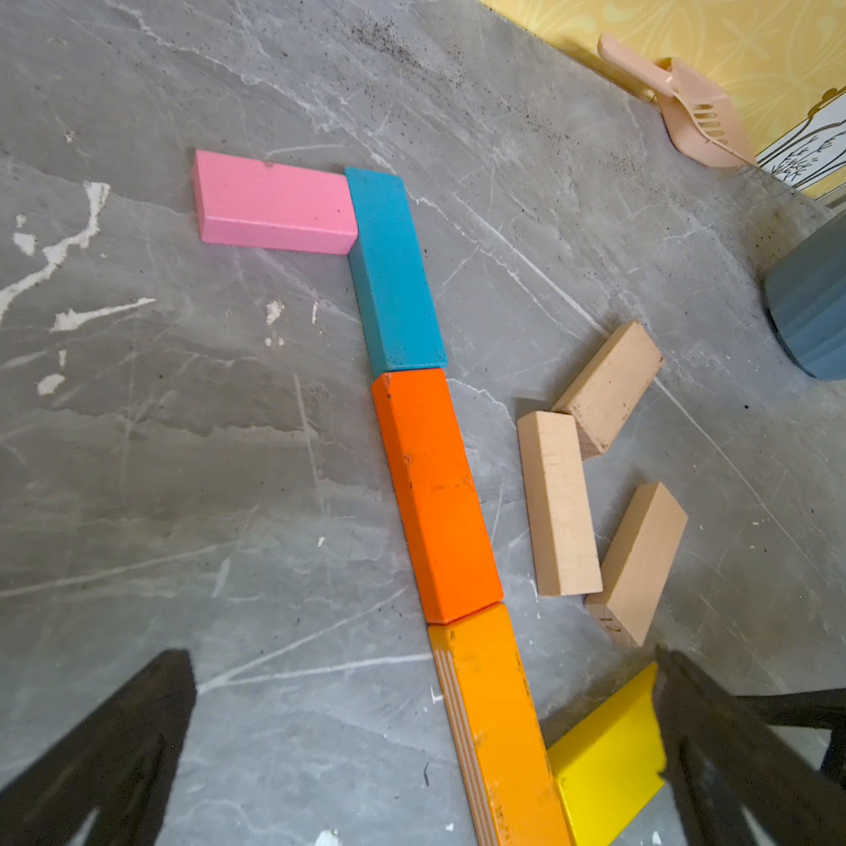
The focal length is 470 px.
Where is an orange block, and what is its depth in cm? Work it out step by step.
Location: (421, 436)
Edges: (398, 502), (474, 483)
Apparent span = sqrt((474 - 398)^2 + (502 - 483)^2) = 78 px
Actual span ≈ 3.1 cm
Distance from the camera = focal length * actual span / apparent span = 470 * 3.1 / 78 = 18.7 cm
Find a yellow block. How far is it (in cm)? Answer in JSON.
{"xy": [610, 753], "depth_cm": 18.1}
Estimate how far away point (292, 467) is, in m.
0.170
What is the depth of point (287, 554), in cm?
16.0
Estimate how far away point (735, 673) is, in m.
0.248
